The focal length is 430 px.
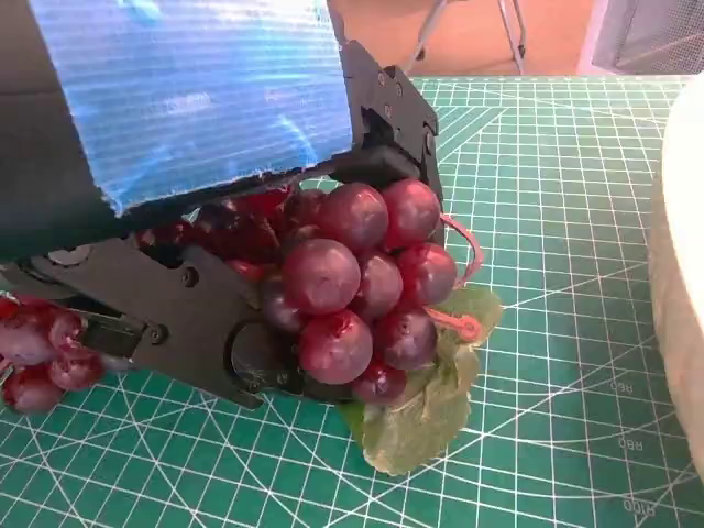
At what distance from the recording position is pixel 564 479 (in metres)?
0.119

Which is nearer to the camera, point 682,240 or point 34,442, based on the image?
point 682,240

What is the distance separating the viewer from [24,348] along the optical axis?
0.135 meters

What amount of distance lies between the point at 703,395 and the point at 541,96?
0.232 metres

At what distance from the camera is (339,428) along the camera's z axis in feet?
0.450

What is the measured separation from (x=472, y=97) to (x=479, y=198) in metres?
0.106

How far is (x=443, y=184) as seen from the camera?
0.218 m

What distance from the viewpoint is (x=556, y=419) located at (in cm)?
13.1

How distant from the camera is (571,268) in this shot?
0.171m

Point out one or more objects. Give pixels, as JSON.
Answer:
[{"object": "grapes", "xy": [352, 276]}]

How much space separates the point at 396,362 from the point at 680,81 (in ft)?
0.939

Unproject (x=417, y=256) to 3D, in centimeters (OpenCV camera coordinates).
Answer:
(1.6, -0.2, 10.6)

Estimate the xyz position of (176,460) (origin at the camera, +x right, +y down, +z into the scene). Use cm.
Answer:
(-5.5, 6.1, 13.6)

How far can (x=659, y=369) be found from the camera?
0.138 m

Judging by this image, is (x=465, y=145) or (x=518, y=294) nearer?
(x=518, y=294)

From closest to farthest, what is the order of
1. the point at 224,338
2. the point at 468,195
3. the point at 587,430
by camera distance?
1. the point at 224,338
2. the point at 587,430
3. the point at 468,195

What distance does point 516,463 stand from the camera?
124 millimetres

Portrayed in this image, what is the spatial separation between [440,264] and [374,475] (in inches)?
2.63
